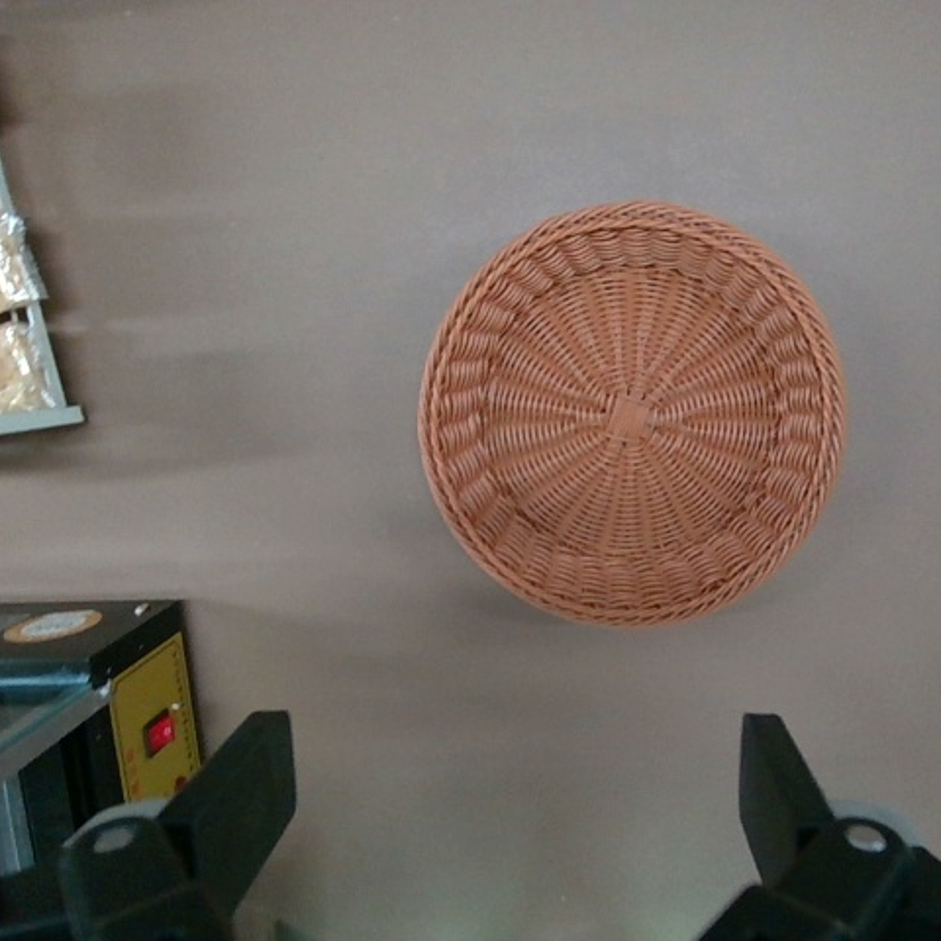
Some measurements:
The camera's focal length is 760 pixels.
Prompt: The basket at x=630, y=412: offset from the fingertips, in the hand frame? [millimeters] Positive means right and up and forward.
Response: [+52, +35, +414]

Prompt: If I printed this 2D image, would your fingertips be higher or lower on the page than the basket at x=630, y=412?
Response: lower

